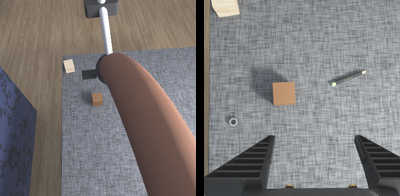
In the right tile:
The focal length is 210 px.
depth from camera for point <291, 41> Answer: About 46.1 cm from the camera.
If you measured straight from the block at <225, 7> to the pencil at <347, 78> with a ruler, what would you get? Answer: My estimate is 29.2 cm.
Depth of the block at <225, 7> from the viewer? Answer: I'd estimate 42.1 cm.
